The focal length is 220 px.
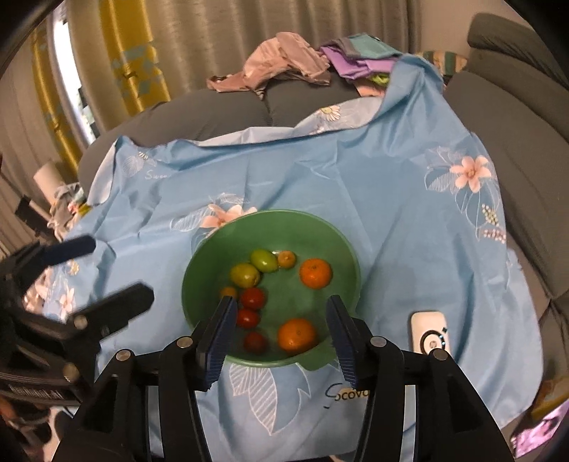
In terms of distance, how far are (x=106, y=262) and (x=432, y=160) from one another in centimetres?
81.8

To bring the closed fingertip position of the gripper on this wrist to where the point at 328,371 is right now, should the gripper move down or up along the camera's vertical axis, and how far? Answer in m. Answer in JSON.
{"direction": "down", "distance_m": 0.110}

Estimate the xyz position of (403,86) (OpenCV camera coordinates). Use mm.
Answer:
(312, -409, 395)

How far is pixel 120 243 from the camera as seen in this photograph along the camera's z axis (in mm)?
397

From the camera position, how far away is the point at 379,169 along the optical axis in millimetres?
474

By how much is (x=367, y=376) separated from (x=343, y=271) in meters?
0.207

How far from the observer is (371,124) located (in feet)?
1.594

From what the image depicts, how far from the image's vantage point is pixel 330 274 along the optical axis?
28.5 cm

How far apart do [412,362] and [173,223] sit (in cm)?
43.6

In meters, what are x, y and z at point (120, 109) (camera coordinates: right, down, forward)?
(-0.837, -0.690, 0.732)

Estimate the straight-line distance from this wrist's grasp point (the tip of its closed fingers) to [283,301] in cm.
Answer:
17.3

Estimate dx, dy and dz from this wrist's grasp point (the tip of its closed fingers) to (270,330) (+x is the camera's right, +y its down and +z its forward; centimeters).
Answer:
(-1.9, 7.6, 14.2)

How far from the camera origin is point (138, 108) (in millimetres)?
747

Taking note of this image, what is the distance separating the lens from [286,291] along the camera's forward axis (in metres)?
0.306

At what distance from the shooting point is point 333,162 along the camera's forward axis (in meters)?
0.480

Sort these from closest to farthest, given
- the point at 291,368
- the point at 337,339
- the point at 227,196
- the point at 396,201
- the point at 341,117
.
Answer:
the point at 337,339 < the point at 291,368 < the point at 396,201 < the point at 227,196 < the point at 341,117

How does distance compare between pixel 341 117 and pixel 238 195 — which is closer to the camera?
pixel 238 195

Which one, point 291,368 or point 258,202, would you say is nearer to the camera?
point 291,368

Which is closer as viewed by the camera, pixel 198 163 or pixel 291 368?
pixel 291 368

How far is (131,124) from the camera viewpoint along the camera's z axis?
527 millimetres

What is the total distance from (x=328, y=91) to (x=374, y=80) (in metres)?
0.143

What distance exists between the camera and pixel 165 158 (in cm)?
53.7

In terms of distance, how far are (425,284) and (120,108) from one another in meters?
1.372

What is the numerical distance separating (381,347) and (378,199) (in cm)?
39.1

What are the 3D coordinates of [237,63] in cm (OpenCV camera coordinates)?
(-21.0, -82.5, 73.0)

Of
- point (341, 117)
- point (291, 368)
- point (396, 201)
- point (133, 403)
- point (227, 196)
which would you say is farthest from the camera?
point (341, 117)

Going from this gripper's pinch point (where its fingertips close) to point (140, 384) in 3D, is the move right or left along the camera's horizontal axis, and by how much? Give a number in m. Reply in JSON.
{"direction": "left", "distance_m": 0.054}
